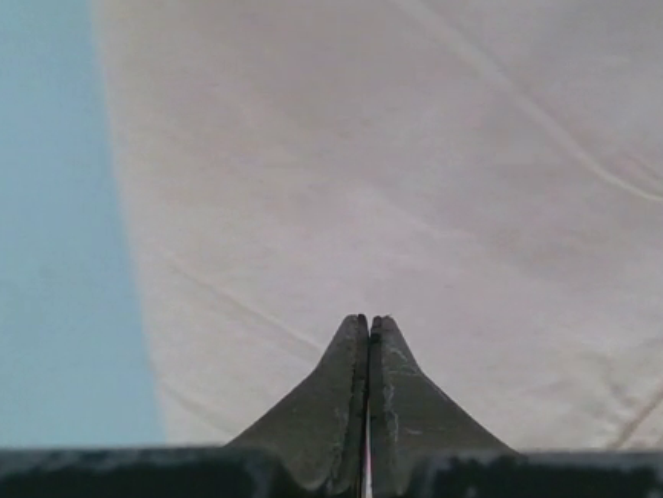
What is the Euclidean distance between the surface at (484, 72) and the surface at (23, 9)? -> ~11.6 centimetres
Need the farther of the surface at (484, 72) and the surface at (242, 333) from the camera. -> the surface at (242, 333)
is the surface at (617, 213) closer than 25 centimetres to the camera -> yes
